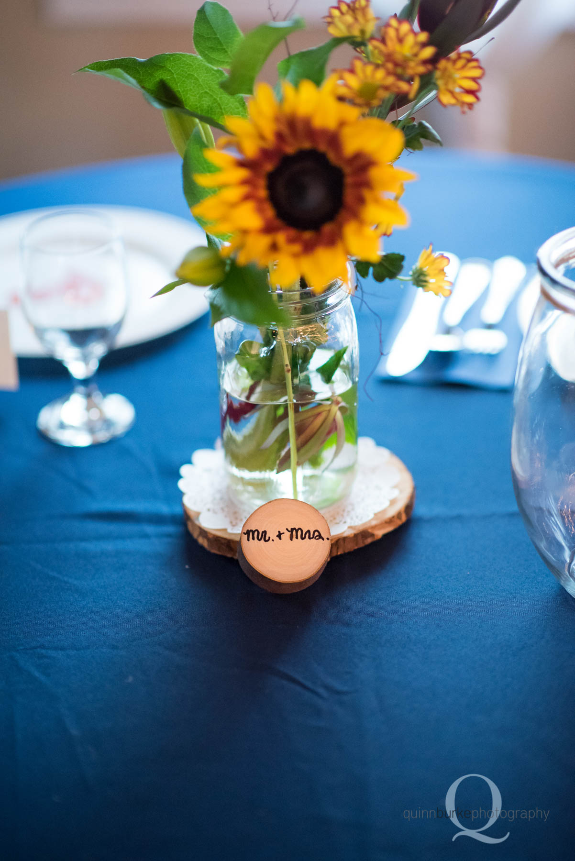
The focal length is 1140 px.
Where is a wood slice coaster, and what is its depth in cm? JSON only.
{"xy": [340, 539], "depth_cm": 71.9}
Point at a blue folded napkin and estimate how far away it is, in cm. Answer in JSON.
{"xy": [461, 359], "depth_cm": 90.2}
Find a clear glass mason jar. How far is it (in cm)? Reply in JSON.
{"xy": [292, 411], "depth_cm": 68.1}
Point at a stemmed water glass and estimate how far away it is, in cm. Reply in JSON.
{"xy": [77, 318], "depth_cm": 81.4}
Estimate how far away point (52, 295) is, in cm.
80.6
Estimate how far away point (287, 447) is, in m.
0.702
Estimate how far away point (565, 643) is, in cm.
66.9
